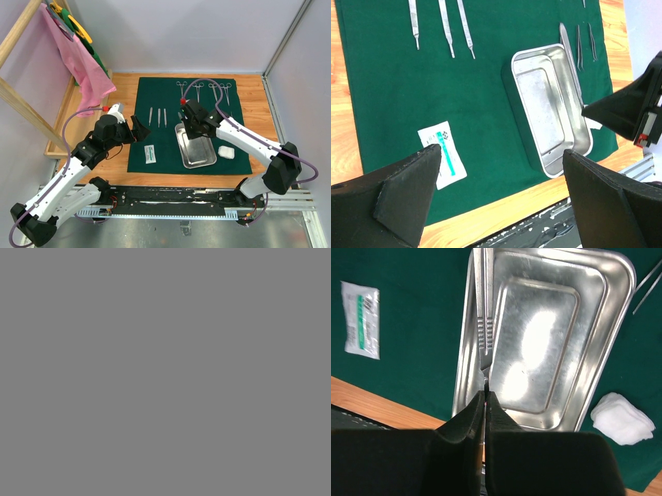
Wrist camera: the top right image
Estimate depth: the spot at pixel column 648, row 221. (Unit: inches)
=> Approx. 2.3 inches
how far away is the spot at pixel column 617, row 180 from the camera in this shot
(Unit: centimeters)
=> Approx. 8.6 centimeters
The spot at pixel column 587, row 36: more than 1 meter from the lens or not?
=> No
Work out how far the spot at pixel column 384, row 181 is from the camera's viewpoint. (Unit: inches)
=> Approx. 3.2 inches
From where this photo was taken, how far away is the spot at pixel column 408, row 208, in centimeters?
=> Approx. 10.1 centimeters
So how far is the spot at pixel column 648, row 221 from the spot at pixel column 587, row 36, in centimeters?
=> Approx. 57.5 centimeters
